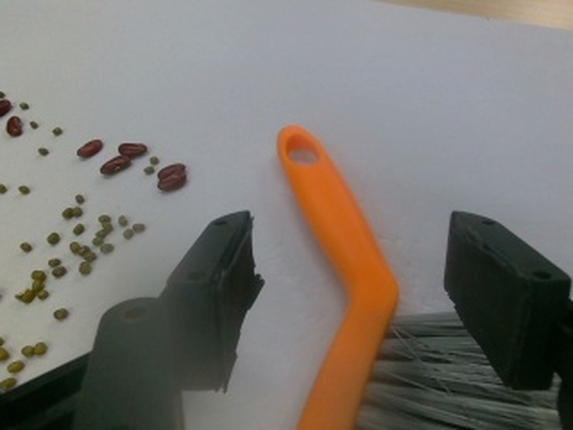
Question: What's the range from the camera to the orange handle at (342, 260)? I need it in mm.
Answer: 163 mm.

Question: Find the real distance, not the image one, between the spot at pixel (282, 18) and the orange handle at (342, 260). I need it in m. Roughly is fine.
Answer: Best guess: 0.23 m.

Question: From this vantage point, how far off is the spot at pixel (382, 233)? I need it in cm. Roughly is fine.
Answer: Roughly 18 cm from the viewpoint.

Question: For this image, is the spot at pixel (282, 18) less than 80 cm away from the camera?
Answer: Yes.

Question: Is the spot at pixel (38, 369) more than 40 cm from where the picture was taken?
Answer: No.

